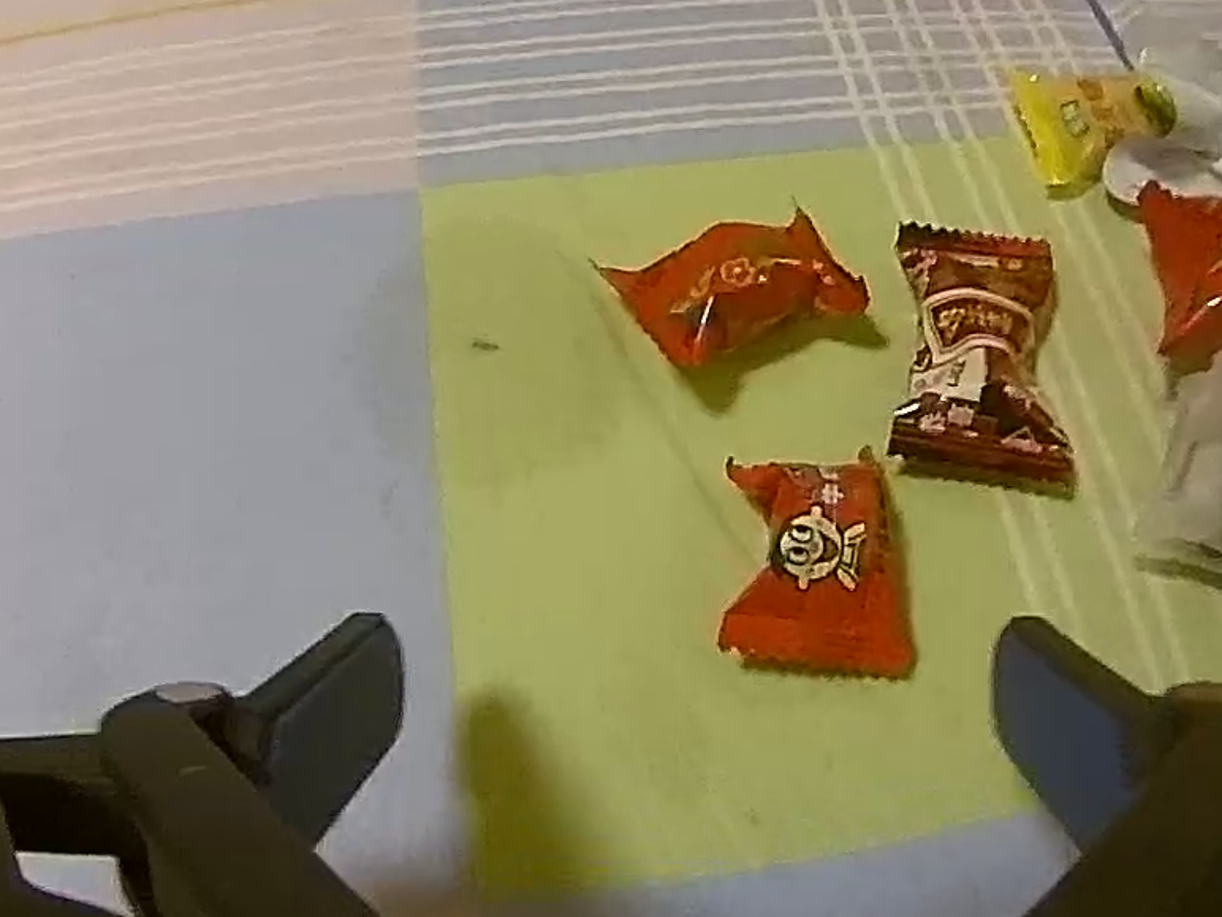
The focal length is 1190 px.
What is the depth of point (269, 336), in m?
0.222
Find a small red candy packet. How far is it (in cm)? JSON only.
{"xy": [827, 599], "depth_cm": 18.3}
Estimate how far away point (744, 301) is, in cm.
21.2
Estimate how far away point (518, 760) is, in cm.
17.7
